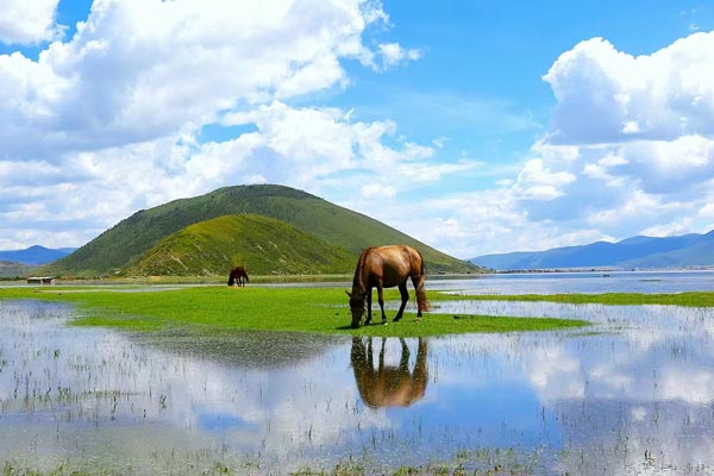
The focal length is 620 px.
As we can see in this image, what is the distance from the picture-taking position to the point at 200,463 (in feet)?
38.6

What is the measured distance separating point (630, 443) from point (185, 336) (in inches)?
905

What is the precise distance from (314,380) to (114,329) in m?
19.9

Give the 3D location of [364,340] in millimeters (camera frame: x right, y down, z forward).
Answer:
(350, 4659, 28047)

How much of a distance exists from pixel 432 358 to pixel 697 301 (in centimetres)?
3745

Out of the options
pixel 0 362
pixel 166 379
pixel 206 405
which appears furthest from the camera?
pixel 0 362

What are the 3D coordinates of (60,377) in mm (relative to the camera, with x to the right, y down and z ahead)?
(-9972, 4696, 20812)

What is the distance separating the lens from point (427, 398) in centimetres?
1717

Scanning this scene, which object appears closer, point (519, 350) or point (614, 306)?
point (519, 350)

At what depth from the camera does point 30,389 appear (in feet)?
62.5

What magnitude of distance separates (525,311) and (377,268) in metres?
16.2

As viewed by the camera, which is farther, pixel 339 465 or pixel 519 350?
pixel 519 350

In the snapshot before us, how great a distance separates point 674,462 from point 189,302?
46.3m

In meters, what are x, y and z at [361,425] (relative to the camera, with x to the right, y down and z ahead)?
(0.10, 4.31, 14.26)

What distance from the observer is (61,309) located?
5234 cm

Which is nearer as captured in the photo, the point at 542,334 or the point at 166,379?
the point at 166,379

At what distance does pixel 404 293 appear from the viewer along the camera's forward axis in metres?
36.0

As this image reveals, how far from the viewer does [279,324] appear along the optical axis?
35.2 metres

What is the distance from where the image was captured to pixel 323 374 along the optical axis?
20.4 m

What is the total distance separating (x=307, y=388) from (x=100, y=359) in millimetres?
10162

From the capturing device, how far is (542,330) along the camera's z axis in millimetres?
32281

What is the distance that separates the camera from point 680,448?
12430mm

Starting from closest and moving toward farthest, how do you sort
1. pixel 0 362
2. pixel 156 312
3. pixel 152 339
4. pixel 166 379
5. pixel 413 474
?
1. pixel 413 474
2. pixel 166 379
3. pixel 0 362
4. pixel 152 339
5. pixel 156 312
